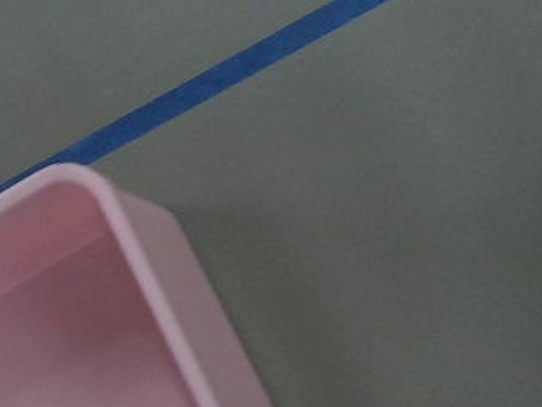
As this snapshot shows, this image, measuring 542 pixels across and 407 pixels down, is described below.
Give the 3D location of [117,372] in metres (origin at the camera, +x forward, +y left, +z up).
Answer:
(0.298, 0.058, -0.064)

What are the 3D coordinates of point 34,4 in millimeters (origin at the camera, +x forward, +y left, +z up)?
(301, 95, 80)

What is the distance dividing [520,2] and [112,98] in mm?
155

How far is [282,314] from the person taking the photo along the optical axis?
11.56 inches

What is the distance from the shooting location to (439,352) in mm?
289

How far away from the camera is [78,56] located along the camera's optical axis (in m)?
0.30

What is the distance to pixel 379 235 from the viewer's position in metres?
0.29

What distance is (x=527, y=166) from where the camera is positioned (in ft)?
0.94

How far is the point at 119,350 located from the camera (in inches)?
11.71

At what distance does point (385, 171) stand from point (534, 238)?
0.181 feet

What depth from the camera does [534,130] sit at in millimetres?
284

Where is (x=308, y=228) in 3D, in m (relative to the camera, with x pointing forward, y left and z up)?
(0.292, -0.013, -0.009)

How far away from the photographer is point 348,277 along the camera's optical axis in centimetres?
29.1

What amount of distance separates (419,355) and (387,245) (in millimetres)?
40

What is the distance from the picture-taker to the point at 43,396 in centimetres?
30.1

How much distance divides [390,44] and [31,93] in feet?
0.46

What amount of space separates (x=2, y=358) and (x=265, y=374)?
0.10 m

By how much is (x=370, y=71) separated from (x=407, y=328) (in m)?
0.09
